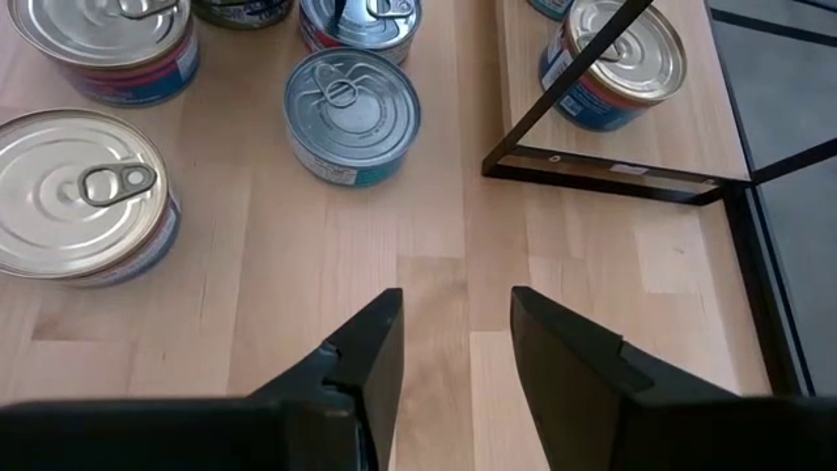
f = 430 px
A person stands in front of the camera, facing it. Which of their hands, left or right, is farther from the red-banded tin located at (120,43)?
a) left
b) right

a)

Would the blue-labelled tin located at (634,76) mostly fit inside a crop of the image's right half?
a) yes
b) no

a)

